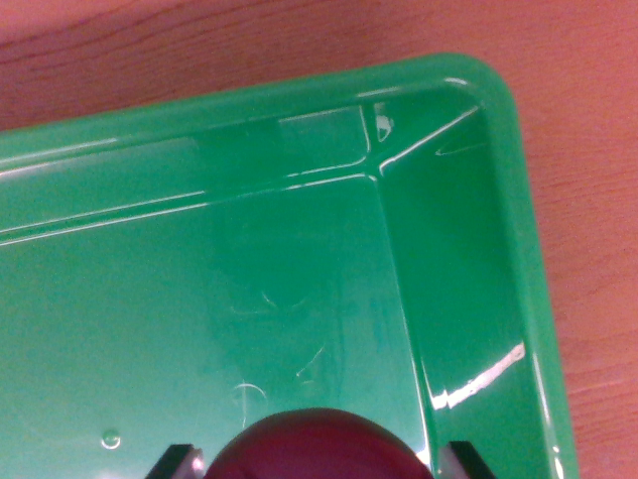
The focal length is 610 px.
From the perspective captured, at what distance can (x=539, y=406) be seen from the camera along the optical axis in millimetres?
224

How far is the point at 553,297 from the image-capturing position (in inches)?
13.98

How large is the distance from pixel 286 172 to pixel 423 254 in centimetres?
8.6

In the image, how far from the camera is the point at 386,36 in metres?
0.336

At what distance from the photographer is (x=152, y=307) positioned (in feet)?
1.101

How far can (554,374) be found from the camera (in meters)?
0.222

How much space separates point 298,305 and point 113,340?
102 millimetres

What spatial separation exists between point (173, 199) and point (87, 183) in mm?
44

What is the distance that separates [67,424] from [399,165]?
22.5 centimetres

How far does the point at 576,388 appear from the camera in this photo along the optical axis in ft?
1.182

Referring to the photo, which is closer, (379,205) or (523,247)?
(523,247)

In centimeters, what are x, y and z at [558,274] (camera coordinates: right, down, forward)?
(13.8, 2.0, 35.4)

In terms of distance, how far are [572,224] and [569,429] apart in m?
0.159

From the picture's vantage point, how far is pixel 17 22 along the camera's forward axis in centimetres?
32.1

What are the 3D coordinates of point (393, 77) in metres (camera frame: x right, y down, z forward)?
(0.024, -0.053, 0.203)

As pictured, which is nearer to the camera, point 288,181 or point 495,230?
point 495,230

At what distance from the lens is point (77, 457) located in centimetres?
33.7

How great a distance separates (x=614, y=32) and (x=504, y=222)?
0.639ft

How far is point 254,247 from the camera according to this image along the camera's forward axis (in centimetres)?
33.7

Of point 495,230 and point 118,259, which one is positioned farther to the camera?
point 118,259

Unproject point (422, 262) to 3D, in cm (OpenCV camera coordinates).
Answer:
(5.2, 1.2, 30.7)
